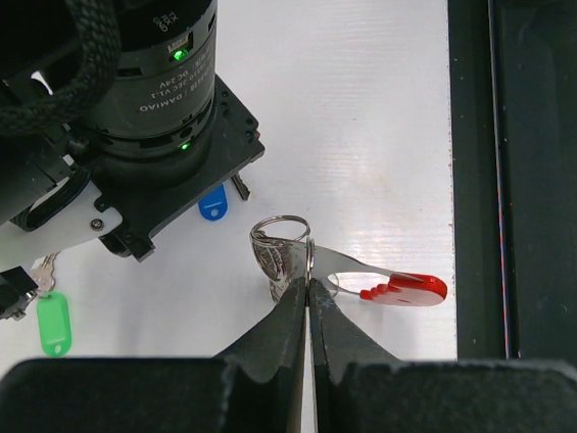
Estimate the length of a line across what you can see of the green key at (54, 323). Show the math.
Actual size ≈ 2.2 cm
Edges: (39, 326), (69, 322)
Size in pixels = √((69 - 39)² + (326 - 322)²) = 30 px
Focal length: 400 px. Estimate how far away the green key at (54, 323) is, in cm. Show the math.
Depth = focal length × actual size / size in pixels = 400 × 2.2 / 30 = 29.3 cm
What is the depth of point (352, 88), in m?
0.312
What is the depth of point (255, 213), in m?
0.299
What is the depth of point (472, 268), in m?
0.277
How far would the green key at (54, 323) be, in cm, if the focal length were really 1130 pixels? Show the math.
Depth = focal length × actual size / size in pixels = 1130 × 2.2 / 30 = 82.9 cm
